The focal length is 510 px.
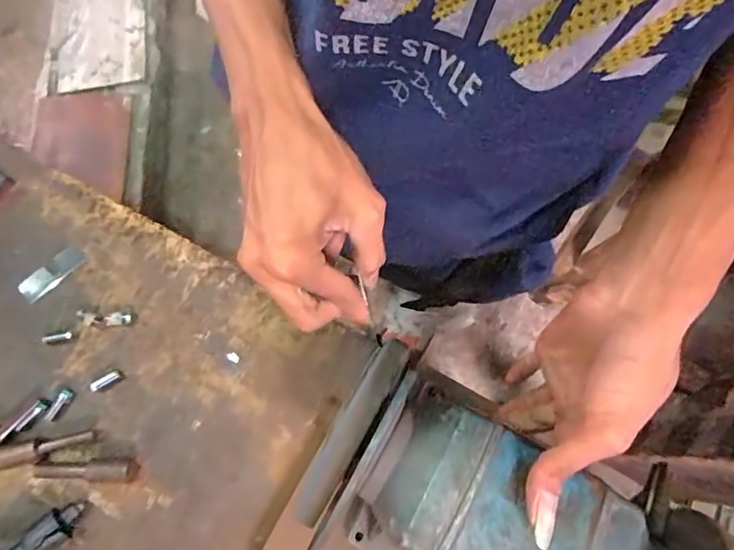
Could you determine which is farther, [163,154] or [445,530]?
[163,154]

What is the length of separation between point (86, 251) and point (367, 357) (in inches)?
11.50

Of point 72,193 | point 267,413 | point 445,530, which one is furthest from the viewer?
point 72,193

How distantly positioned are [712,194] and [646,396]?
108 millimetres

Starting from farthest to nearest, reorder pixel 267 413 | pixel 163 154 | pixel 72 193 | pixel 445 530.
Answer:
pixel 163 154
pixel 72 193
pixel 267 413
pixel 445 530

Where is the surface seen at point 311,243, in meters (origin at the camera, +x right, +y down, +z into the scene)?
(-0.029, -0.016, 0.261)

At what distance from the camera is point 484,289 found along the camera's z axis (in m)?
0.421

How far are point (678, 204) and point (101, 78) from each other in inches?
57.78

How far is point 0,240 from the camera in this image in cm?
48.5

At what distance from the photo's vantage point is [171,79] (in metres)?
1.388

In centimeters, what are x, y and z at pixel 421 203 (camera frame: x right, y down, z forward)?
(3.6, -4.8, 34.6)

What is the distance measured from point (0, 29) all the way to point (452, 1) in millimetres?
1845

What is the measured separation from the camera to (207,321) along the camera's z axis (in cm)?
46.7

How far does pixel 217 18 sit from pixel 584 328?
0.274 meters

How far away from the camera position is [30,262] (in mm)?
479

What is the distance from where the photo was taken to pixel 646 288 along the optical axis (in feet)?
0.888

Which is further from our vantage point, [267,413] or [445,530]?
[267,413]

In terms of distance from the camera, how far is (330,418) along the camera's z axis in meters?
0.444

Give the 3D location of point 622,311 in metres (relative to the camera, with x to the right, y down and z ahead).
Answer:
(0.134, 0.019, 0.274)

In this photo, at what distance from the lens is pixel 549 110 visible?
284 millimetres

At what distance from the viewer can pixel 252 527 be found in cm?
41.2

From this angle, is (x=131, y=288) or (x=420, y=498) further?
(x=131, y=288)

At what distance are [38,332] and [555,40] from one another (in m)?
0.480
